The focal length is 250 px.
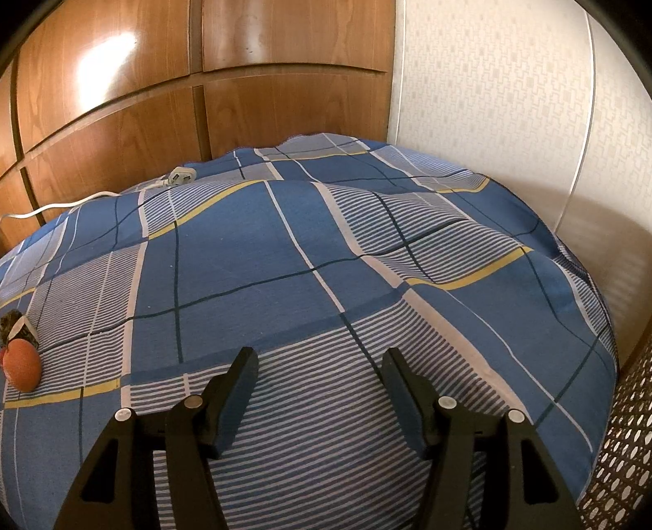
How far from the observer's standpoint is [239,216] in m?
0.199

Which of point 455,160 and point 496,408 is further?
point 455,160

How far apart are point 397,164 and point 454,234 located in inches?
8.69

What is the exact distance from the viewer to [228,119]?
1.174 ft

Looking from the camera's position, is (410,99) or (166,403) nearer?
(166,403)

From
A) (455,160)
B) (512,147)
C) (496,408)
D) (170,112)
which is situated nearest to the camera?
(496,408)

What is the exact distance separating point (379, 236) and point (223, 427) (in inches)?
6.41

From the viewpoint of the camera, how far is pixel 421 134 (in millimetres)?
435

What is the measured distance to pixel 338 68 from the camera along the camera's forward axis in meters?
0.377

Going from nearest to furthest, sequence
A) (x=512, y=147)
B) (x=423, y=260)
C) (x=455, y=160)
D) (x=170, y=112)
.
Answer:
(x=423, y=260)
(x=512, y=147)
(x=170, y=112)
(x=455, y=160)

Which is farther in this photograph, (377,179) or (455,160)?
(455,160)

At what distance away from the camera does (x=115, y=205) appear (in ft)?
0.699

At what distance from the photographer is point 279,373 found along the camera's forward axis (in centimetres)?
11.0

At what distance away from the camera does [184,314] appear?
13.4cm

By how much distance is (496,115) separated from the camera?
274 millimetres

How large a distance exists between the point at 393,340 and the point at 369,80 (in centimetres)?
51.6

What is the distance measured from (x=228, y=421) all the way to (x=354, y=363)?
0.220ft

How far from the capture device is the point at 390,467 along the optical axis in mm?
74

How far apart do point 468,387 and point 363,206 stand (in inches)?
5.80

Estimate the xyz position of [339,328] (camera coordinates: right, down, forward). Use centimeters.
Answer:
(0.7, 3.4, 13.2)

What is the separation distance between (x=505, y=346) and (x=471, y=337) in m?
0.031

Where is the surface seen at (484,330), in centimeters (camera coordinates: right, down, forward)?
(8.4, 3.3, 11.0)

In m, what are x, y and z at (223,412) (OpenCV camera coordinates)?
(-0.032, 0.046, 0.065)
